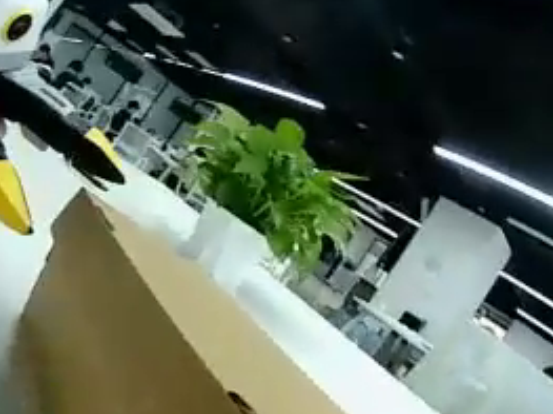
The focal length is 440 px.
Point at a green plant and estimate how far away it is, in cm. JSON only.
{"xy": [255, 171], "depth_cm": 77.7}
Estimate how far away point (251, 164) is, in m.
0.777
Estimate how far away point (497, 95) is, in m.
2.876
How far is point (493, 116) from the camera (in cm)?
313.6
